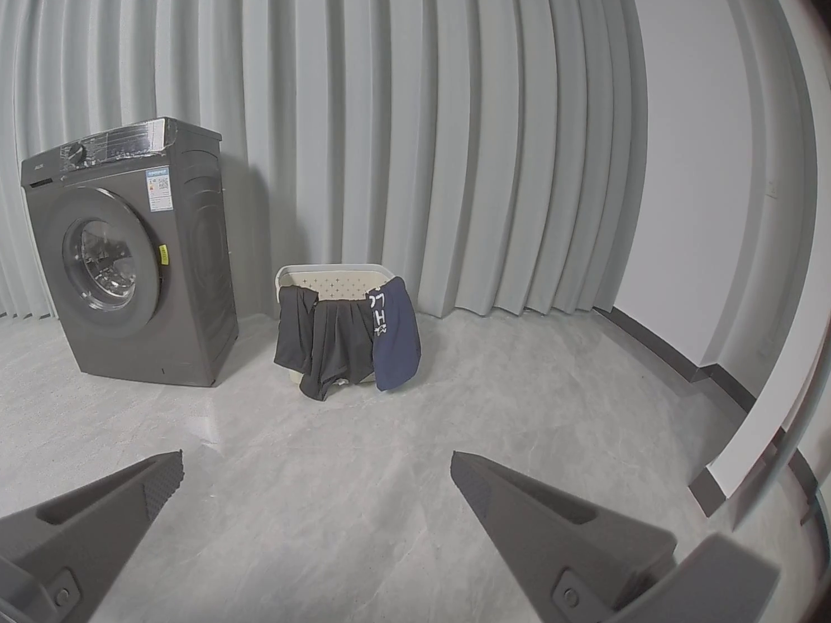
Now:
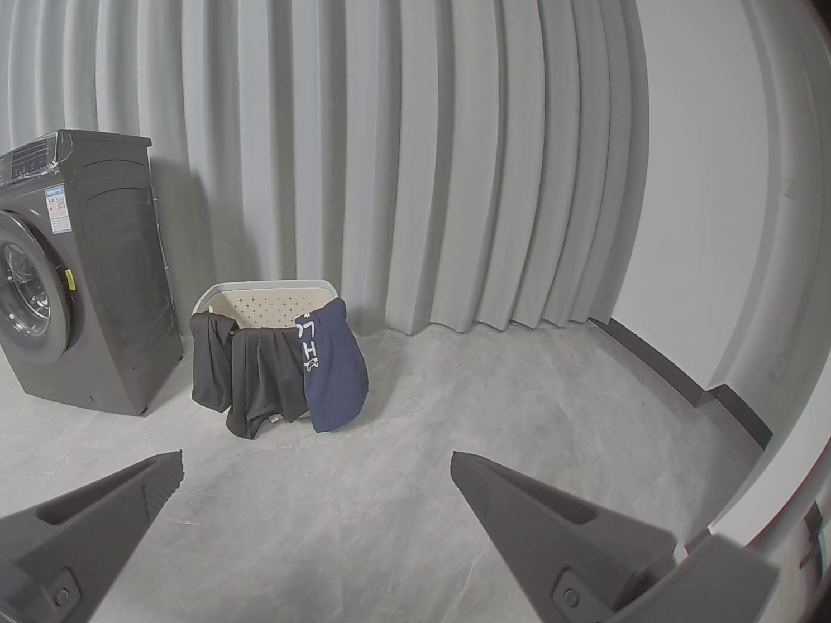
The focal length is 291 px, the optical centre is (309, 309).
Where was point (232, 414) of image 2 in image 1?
[308, 377]
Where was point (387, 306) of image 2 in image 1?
[420, 293]
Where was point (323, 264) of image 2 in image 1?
[369, 253]
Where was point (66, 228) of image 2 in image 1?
[167, 207]
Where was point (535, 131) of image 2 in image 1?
[548, 141]
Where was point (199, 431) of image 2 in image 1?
[271, 397]
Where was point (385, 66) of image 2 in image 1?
[426, 83]
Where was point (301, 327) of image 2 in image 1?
[373, 298]
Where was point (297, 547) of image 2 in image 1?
[380, 482]
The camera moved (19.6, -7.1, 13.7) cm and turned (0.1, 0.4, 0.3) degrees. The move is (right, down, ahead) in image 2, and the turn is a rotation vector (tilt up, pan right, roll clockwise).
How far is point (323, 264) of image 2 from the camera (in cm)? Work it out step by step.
Same point in image 1: (369, 253)
Lens distortion: small
With the camera's turn undone = (369, 253) rotated by (-0.1, -0.4, -0.3) degrees = (367, 253)
Disparity in x = 367 − 323 = 44 px
Pixels from centre = 367 − 309 = 58 px
Depth = (focal length × move right − pixels from centre × move ahead) ÷ disparity = (291 × 19.6 − 58 × 13.7) ÷ 44 = (5703.6 − 794.6) ÷ 44 = 4909 ÷ 44 = 111.6 cm
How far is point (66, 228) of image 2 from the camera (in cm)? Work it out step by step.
Same point in image 1: (167, 207)
Lens distortion: too large to triangulate
Depth ≈ 54.7 cm
